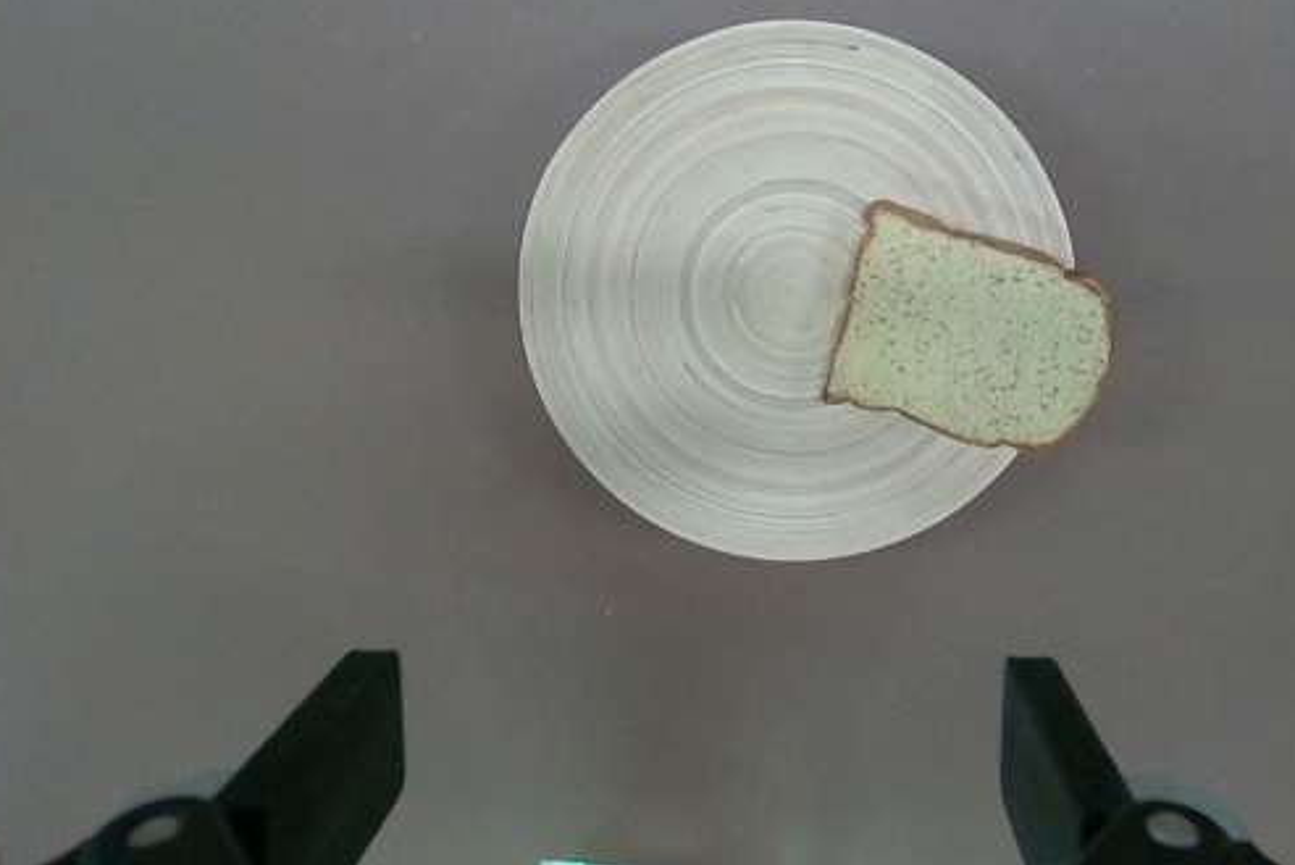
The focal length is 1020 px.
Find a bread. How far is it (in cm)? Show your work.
Pixel: (970, 337)
Opposite edges: (850, 299), (1104, 373)
Span in pixels = √((1104 − 850)² + (373 − 299)²) = 265 px
Actual span ≈ 13.9 cm
Depth = focal length × actual span ÷ span in pixels = 1020 × 13.9 ÷ 265 = 53.5 cm
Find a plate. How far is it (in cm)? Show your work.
Pixel: (697, 211)
Opposite edges: (707, 546), (862, 30)
Span in pixels = √((862 − 707)² + (546 − 30)²) = 539 px
Actual span ≈ 30.2 cm
Depth = focal length × actual span ÷ span in pixels = 1020 × 30.2 ÷ 539 = 57.2 cm
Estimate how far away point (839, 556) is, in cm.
59.3
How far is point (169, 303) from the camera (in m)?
0.596
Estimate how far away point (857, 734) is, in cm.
65.8
